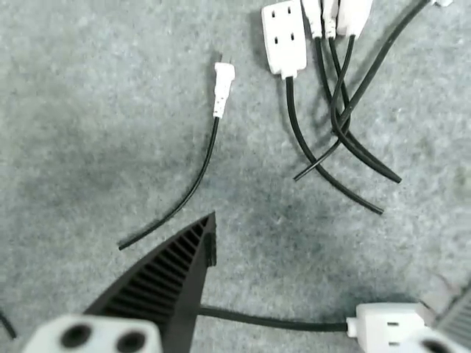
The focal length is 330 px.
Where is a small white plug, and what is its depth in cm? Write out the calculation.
Pixel: (224, 69)
Opposite edges: (223, 114), (225, 61)
Size in pixels = √((225 - 223)² + (114 - 61)²) = 53 px
Physical size ≈ 3.7 cm
Distance from the camera = focal length · physical size / size in pixels = 330 · 3.7 / 53 = 23.0 cm
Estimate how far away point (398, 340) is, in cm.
20.4
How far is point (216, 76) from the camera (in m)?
0.24
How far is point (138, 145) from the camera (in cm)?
26.0
